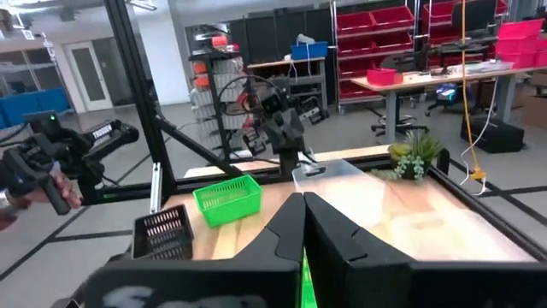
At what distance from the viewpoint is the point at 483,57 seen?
9.732 feet

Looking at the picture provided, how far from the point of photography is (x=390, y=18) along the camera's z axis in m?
3.51

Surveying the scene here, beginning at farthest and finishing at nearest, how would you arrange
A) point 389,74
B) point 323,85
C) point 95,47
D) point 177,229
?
point 95,47, point 323,85, point 389,74, point 177,229

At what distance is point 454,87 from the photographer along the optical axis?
337.8 cm

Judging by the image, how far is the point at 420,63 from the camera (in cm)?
279.6

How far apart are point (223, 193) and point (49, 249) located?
2.02 meters

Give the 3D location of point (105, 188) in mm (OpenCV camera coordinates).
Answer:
(-507, 98, 824)

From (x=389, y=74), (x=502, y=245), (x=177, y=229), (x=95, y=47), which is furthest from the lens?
(x=95, y=47)

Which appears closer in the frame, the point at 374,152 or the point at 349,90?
the point at 374,152

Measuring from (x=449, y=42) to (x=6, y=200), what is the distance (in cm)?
408.0

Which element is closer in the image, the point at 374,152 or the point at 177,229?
the point at 177,229

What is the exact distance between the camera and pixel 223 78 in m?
2.55

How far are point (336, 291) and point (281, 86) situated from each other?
600 millimetres

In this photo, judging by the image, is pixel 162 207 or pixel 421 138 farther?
pixel 162 207

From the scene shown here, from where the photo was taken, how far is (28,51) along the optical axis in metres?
3.75

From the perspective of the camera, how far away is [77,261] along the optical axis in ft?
5.92

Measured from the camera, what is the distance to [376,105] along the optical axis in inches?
151.35

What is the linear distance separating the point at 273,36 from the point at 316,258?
416.4 cm

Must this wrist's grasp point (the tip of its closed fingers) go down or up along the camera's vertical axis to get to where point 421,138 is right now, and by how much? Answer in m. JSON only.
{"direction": "up", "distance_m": 0.061}

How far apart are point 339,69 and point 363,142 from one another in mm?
1333

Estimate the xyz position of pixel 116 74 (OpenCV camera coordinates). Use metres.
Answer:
(-2.450, -1.245, 4.258)

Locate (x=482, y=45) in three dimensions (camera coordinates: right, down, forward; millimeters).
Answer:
(2205, -1173, 2943)

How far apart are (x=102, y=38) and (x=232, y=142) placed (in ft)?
10.27

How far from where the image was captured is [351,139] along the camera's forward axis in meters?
2.92

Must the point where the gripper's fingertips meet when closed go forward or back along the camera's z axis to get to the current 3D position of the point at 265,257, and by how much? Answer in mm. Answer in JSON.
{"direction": "back", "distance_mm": 50}

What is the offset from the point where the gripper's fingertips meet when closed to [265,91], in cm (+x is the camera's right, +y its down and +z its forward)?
(-3.3, -15.8, 49.3)

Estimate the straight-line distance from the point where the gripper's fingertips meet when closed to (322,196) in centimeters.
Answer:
57.9
